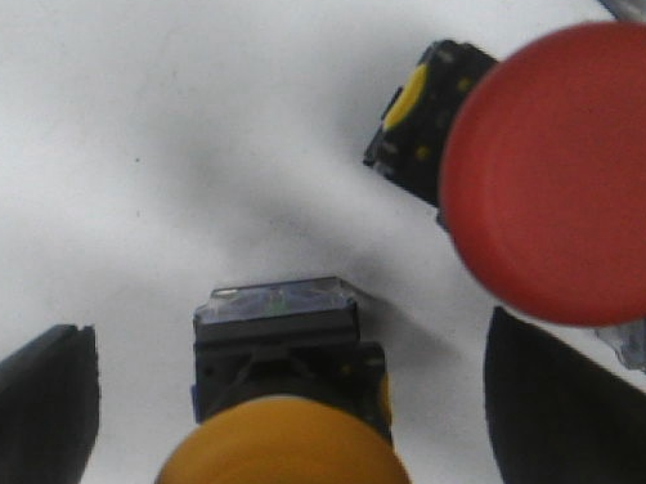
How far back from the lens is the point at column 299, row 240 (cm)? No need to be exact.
16
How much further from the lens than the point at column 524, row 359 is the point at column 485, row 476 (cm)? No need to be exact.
7
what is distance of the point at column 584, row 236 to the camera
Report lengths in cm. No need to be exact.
8
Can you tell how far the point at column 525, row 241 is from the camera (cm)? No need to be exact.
8
